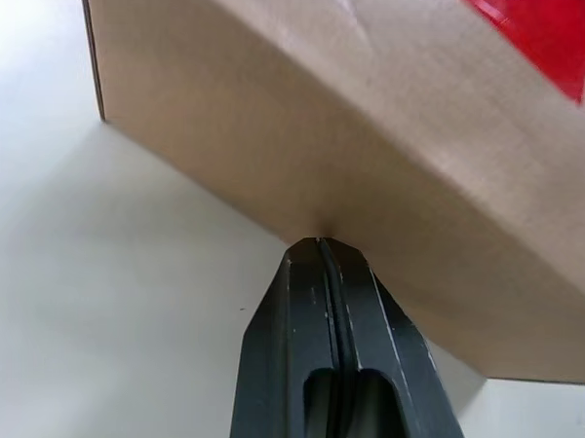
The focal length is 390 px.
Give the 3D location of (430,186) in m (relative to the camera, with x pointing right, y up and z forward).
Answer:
(0.022, 0.005, 0.062)

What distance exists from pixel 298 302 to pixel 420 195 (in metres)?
0.03

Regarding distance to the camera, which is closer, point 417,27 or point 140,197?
point 417,27

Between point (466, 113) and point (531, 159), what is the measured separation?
0.01 meters

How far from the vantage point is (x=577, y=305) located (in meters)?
0.07

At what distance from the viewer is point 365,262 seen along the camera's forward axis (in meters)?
0.07

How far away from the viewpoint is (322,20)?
5.8 centimetres

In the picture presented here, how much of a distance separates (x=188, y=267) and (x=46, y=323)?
3.4cm

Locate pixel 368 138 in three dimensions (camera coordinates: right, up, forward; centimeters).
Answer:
(1.2, 1.3, 6.0)

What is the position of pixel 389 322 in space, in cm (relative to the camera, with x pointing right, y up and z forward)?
(1.6, -1.7, 6.3)

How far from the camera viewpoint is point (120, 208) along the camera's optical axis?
0.332ft

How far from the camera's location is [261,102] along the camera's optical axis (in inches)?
2.51

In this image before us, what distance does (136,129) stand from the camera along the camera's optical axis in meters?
0.10

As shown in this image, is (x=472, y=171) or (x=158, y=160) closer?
(x=472, y=171)

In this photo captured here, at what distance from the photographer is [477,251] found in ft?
0.22

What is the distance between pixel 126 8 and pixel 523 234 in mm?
74

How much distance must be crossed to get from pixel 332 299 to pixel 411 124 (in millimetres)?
32

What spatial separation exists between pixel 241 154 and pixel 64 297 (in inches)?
2.17

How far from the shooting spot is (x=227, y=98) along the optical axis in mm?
67

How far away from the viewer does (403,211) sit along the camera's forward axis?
0.228 feet
